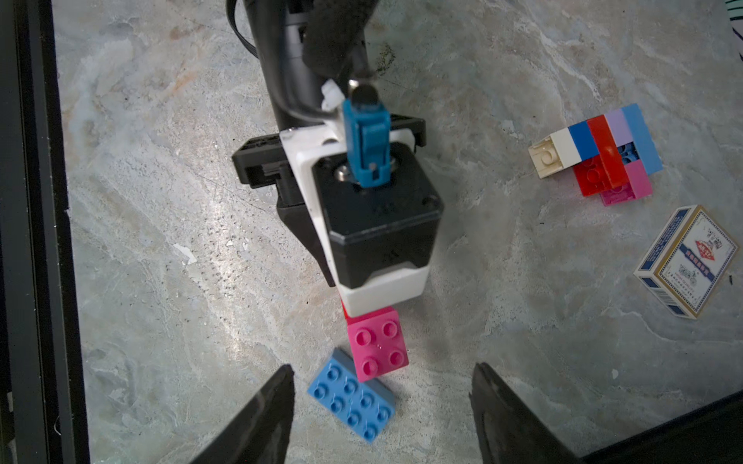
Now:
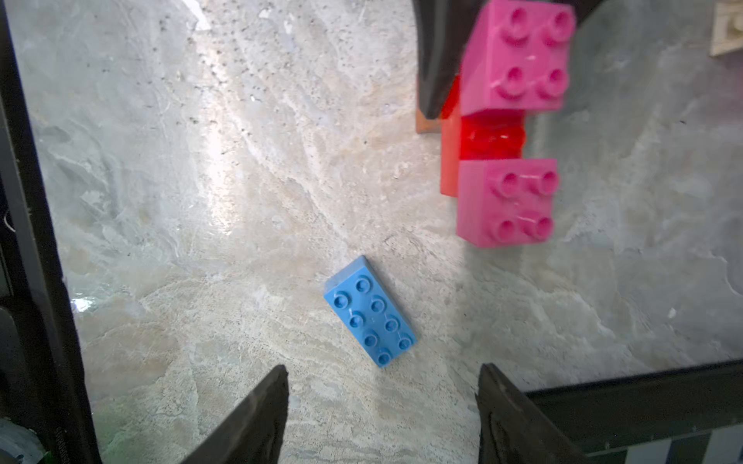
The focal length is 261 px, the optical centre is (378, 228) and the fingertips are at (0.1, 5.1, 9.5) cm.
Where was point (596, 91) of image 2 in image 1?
[466, 222]
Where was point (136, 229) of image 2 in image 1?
[146, 411]
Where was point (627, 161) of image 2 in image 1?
[510, 261]
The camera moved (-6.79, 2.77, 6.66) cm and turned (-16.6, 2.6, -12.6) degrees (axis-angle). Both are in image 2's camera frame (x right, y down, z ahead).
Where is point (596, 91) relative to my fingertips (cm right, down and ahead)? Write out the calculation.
In image 1: (466, 222)
Lens distortion: small
Without the rotation = (466, 222) rotated by (16.6, -2.6, 12.6) degrees = (464, 164)
Parallax in x = 464 - 596 = -132 px
Pixels from centre = 464 - 378 = 86 px
Depth = (focal length * move right - pixels from centre * move ahead) / parallax = (261 * (-6.79) - 86 * 6.66) / (-132) = (-1772.19 - 572.76) / (-132) = -2344.95 / (-132) = 17.8 cm
Right of the camera: about 14.9 cm
Down from the camera: about -8.7 cm
From the fingertips = (right, down, depth) - fingertips = (14.9, -8.7, 17.8) - (0.1, 5.1, 9.5) = (14.8, -13.8, 8.3) cm
Between the fingers? no
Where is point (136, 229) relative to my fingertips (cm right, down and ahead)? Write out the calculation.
In image 1: (146, 411)
Lens distortion: small, but non-square pixels can throw off triangulation
Estimated depth: about 15.4 cm
Right of the camera = (x - centre x) * depth / focal length = (136 - 378) * 15.4 / 261 = -14.3 cm
Down from the camera = (y - centre y) * depth / focal length = (229 - 228) * 15.4 / 261 = 0.1 cm
From the fingertips = (right, down, depth) - fingertips = (-14.3, 0.1, 15.4) - (0.1, 5.1, 9.5) = (-14.4, -5.0, 5.9) cm
Between the fingers? no
